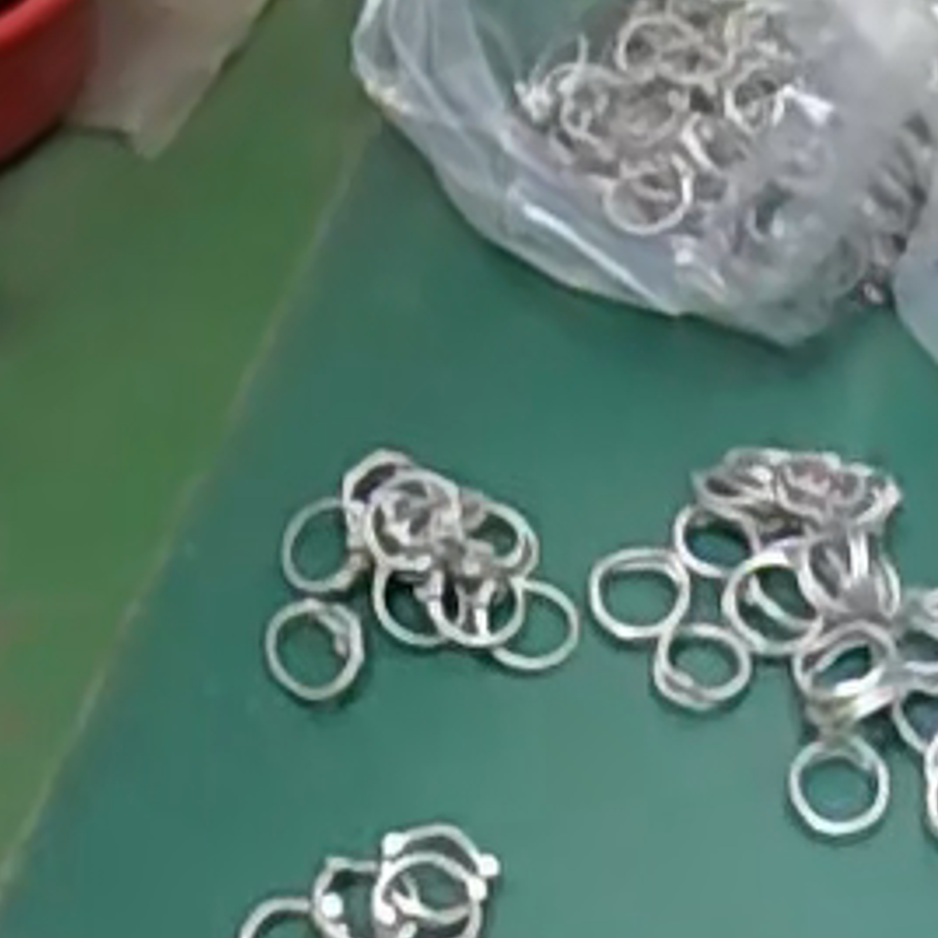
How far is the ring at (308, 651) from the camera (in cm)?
43.2
